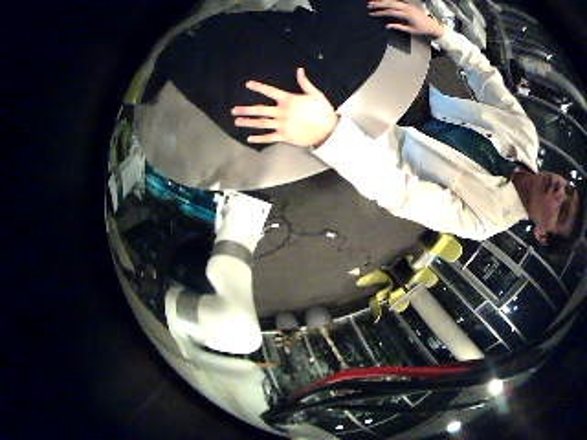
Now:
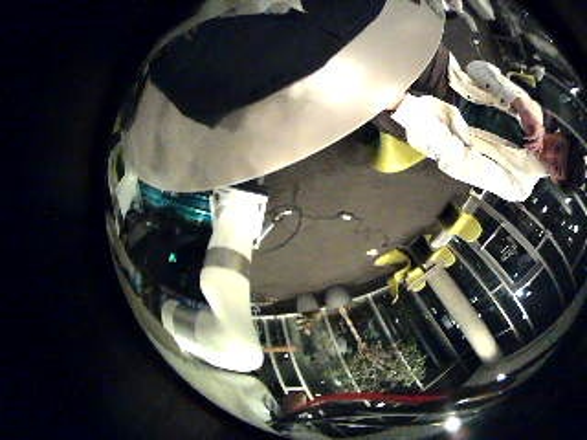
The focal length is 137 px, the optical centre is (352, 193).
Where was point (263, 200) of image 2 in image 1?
[266, 206]
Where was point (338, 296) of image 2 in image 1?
[319, 315]
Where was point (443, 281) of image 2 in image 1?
[425, 301]
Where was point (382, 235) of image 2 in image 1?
[365, 255]
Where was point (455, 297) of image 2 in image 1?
[440, 317]
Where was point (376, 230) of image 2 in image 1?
[360, 249]
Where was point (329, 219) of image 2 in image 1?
[314, 235]
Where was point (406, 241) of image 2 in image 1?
[388, 261]
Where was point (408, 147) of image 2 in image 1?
hidden
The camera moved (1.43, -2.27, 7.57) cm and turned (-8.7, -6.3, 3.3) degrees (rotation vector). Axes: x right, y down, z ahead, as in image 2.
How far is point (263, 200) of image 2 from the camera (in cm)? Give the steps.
Same point in image 1: (266, 206)
Lens distortion: too large to triangulate
Depth ≈ 28.4 cm
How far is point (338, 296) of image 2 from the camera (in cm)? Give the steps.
Same point in image 1: (319, 315)
Lens distortion: too large to triangulate
Depth ≈ 216.4 cm
